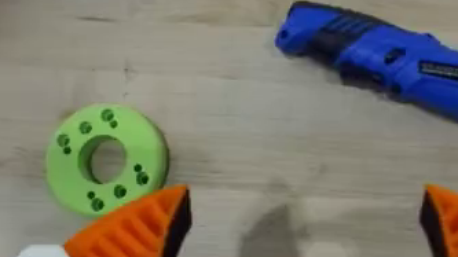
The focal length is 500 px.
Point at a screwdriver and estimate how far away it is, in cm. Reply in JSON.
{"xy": [409, 59], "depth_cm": 36.6}
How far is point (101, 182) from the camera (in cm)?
39.7
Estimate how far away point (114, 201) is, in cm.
37.8
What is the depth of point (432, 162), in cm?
40.0
